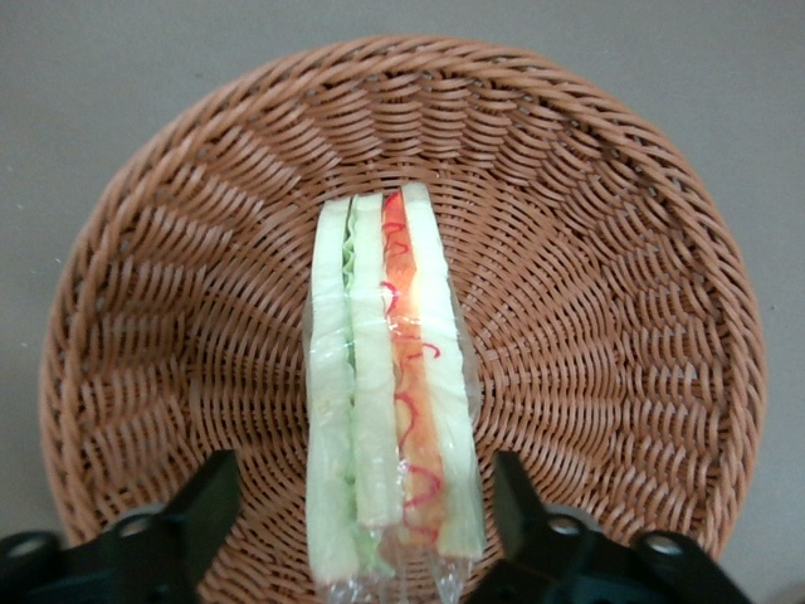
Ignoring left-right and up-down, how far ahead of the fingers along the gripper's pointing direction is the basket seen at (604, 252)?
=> 3.2 inches
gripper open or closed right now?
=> open
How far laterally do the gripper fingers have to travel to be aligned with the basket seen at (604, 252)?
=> right by 4.2 inches
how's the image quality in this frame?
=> It's a bit soft and dim, with muted lighting, but the main objects are still clear.
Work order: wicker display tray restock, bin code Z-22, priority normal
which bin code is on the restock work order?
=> The bin code on the work order is Z-22.
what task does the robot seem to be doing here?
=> picking or placing a wrapped item
